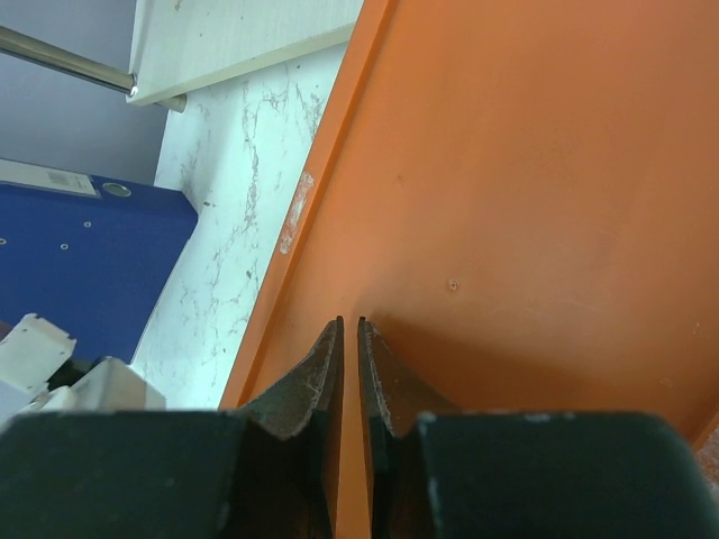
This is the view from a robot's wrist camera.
**Question:** Is the separation between the point at <217, 96> and the camera under 50 inches? Yes or no?
**Answer:** yes

**Question:** camera to the point at <310, 51> distance pls
(Unit: inches)
**Answer:** 13.0

**Question:** Identify the one closer to the camera: the point at <216, 137> or the point at <588, 405>.
**Answer:** point at <588, 405>

**Question:** the depth at the point at <519, 404>? (Unit: inches)
**Answer:** 4.5

**Question:** depth from camera for the point at <303, 321>
(Unit: inches)
**Answer:** 6.9

**Question:** In the actual world, the point at <216, 137> is how far from the point at <310, 51>? (Unit: inches)
**Answer:** 9.3

**Question:** Does the point at <80, 136> fall at a range of less than 40 inches from the camera? Yes or no?
**Answer:** yes

